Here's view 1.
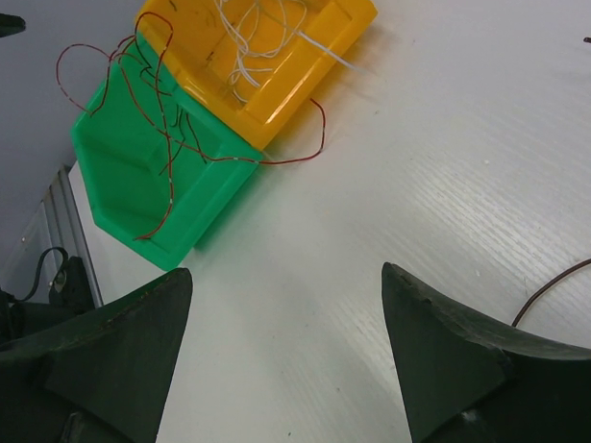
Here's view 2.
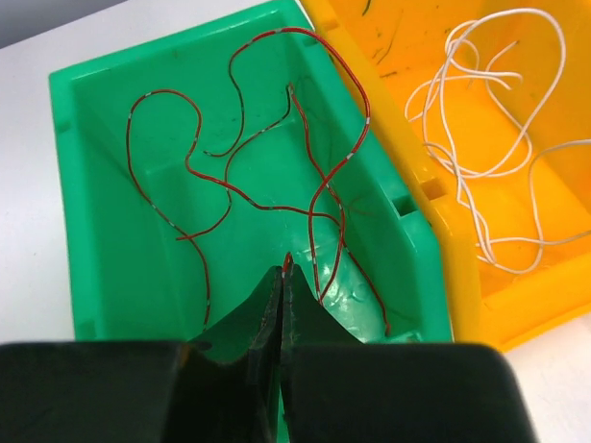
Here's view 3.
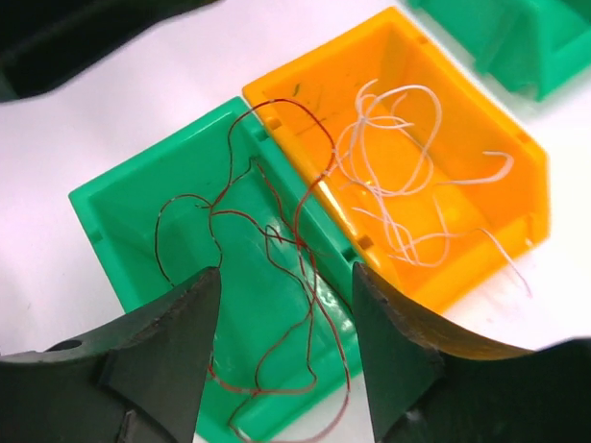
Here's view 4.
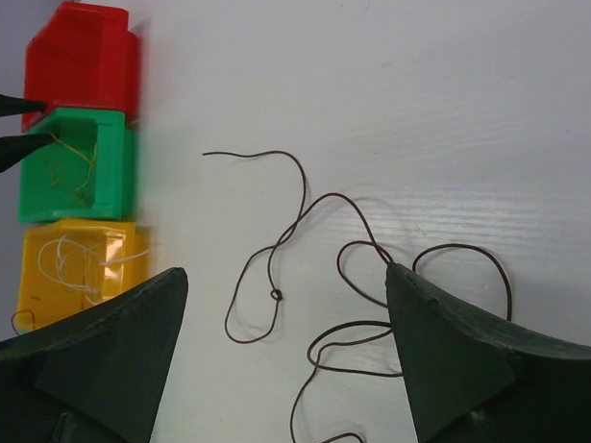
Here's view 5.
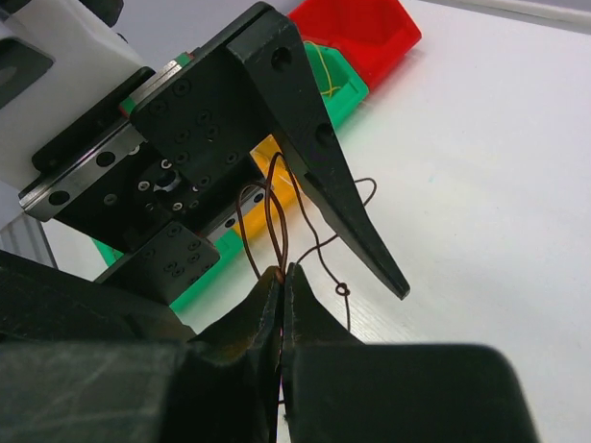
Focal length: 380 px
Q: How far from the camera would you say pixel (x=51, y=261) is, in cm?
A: about 56.0 cm
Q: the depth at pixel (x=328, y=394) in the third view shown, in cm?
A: about 21.0 cm
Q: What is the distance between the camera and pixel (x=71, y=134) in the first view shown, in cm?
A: about 35.3 cm
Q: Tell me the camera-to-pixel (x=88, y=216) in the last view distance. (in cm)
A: about 15.0 cm
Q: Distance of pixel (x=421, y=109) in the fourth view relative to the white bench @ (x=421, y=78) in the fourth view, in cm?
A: about 1.9 cm
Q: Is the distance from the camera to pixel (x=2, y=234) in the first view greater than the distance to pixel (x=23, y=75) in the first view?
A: yep
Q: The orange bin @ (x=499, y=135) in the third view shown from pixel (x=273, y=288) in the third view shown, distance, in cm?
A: about 17.3 cm
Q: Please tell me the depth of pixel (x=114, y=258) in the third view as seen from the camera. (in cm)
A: about 20.6 cm
